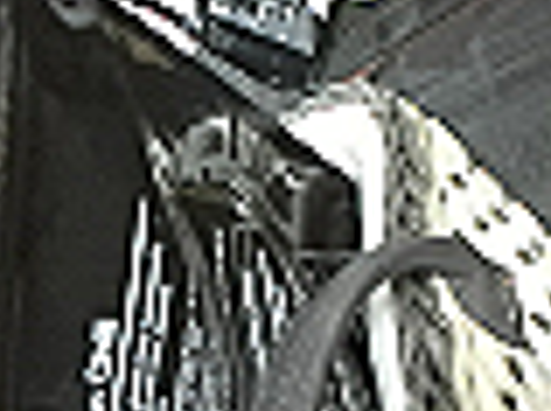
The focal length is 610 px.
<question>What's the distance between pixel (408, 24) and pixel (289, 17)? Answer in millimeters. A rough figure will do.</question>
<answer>319 mm</answer>
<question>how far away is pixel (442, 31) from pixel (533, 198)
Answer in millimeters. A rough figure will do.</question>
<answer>412 mm</answer>
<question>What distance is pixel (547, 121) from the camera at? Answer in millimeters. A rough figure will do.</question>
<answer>1071 mm</answer>
